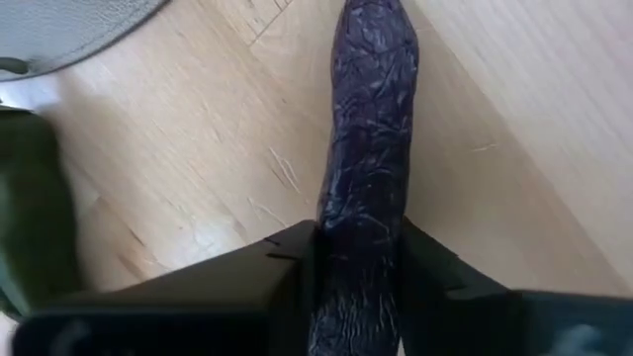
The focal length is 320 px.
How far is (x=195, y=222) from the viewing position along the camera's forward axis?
0.124 metres

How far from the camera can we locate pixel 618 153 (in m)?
0.081

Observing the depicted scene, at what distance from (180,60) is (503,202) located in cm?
11.1

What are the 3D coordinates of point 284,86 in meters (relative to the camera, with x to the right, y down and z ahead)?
(-0.010, -0.028, 0.098)

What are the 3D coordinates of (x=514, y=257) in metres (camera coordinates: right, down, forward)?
(0.061, 0.025, 0.096)

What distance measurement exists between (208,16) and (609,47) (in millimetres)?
108

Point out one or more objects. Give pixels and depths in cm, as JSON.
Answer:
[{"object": "dark purple eggplant", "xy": [371, 118], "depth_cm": 7.8}]

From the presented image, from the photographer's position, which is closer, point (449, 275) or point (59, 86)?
point (449, 275)

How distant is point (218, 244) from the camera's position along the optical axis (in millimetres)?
124

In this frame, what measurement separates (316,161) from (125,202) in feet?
0.280

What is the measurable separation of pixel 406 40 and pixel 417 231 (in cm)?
5.1

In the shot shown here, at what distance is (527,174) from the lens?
8.8cm

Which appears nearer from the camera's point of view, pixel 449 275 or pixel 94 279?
pixel 449 275

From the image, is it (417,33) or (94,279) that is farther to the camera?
(94,279)

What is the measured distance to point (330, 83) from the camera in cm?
9.4

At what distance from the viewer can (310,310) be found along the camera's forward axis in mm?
81

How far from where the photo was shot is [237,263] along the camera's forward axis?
0.064 metres

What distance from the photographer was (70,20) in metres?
0.109
